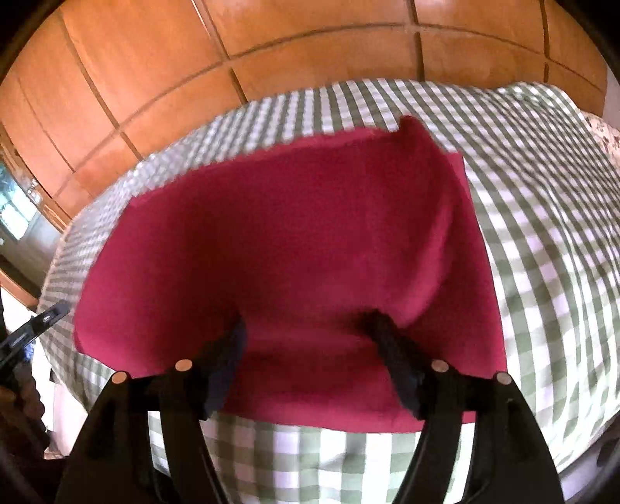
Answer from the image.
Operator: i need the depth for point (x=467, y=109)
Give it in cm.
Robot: I'd say 25.5 centimeters.
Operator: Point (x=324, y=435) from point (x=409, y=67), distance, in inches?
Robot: That's roughly 23.1 inches.
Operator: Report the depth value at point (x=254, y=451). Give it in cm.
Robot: 10.7 centimeters or so.
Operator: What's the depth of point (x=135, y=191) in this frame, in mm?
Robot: 410 millimeters or so.
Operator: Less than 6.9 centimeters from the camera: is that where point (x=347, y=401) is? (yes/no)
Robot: No.
